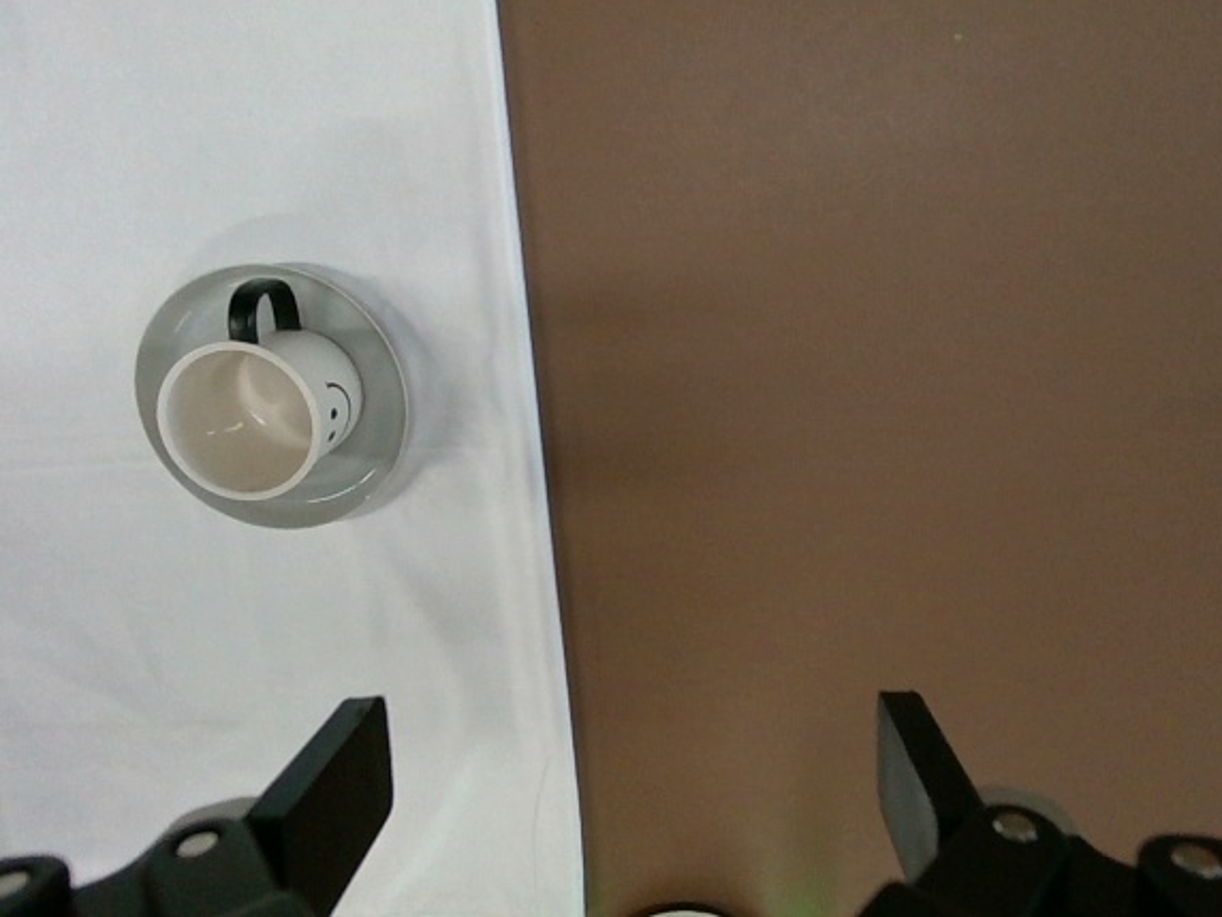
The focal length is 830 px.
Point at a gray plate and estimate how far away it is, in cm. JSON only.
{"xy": [349, 477], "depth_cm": 58.2}
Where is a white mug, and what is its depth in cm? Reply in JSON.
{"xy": [253, 405], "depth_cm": 57.1}
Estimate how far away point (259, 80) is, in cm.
52.1
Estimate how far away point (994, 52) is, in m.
0.51
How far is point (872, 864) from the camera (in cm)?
66.0
